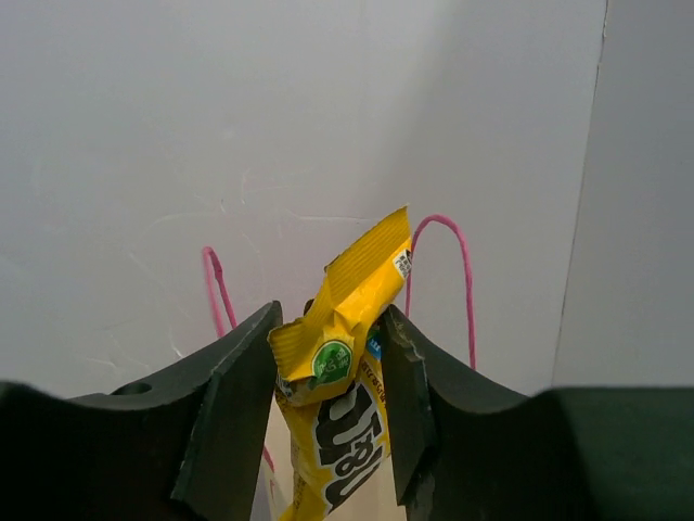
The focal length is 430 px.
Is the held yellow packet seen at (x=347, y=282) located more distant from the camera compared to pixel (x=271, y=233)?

No

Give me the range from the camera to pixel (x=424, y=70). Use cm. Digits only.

42.1

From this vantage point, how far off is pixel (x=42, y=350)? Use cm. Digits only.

36.2

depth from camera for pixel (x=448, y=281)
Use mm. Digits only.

503

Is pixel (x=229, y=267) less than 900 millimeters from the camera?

Yes

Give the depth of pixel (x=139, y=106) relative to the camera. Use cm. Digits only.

34.1

